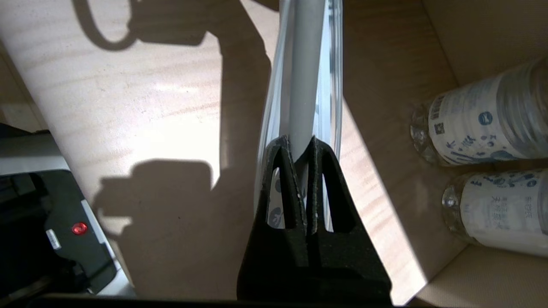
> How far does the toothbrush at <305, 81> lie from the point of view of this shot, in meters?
0.103 m.
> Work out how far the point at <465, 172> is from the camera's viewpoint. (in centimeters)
28.4 cm.
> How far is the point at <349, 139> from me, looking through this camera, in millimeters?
243 mm.
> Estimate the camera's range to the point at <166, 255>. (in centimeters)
18.3 cm.
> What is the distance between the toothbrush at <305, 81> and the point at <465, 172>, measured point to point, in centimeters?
26.3 cm.
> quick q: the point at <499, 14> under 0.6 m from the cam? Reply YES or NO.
YES.
